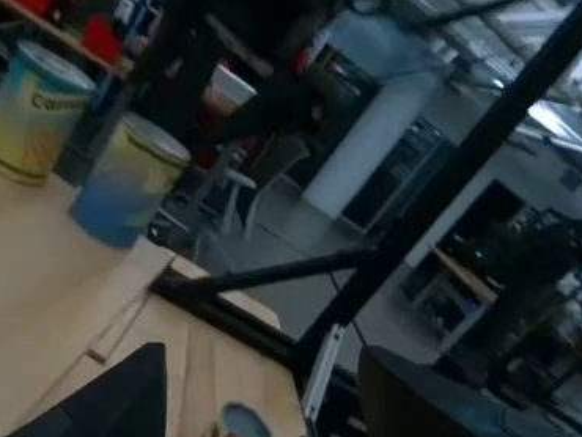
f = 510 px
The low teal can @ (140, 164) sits 410 mm from the camera.
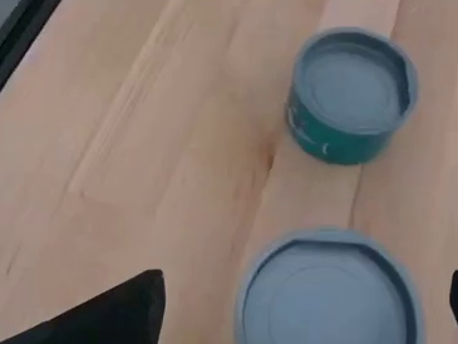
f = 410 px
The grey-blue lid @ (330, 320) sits 141 mm from the camera.
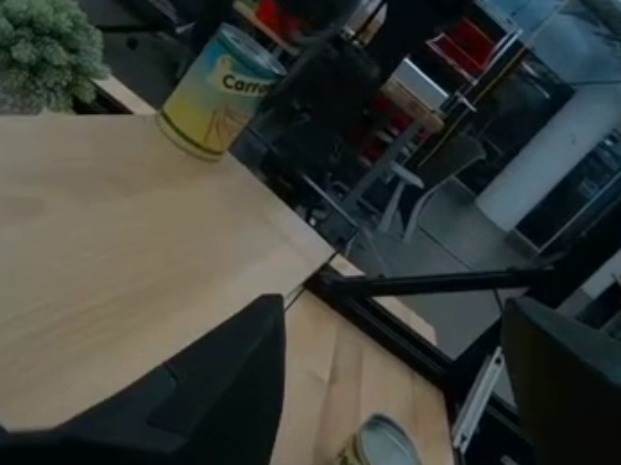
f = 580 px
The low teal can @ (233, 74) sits 459 mm from the camera.
